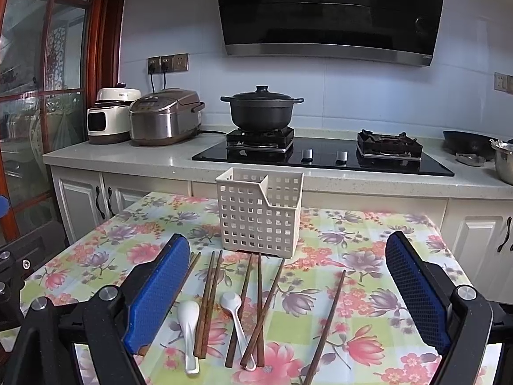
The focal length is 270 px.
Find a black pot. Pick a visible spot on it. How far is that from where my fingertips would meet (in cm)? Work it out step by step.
Where the fingertips would meet: at (290, 240), depth ≈ 12.9 cm
Black pot: at (260, 110), depth ≈ 88.4 cm
Ahead = object depth - fingertip depth = 88.4 - 12.9 = 75.5 cm
Right of the fingertips ≈ -9.2 cm
Down from the fingertips ≈ -21.4 cm
Total distance = sqrt(ahead^2 + right^2 + down^2) = sqrt(75.5^2 + (-9.2)^2 + (-21.4)^2) = 79.0 cm
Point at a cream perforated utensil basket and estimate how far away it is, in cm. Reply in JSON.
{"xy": [258, 202], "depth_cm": 46.7}
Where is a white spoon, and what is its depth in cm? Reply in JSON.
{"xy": [231, 300], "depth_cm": 34.6}
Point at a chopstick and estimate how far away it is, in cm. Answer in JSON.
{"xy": [324, 334], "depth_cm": 31.0}
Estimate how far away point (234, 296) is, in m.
0.36
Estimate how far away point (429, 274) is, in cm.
8.3
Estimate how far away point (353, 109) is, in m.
1.20
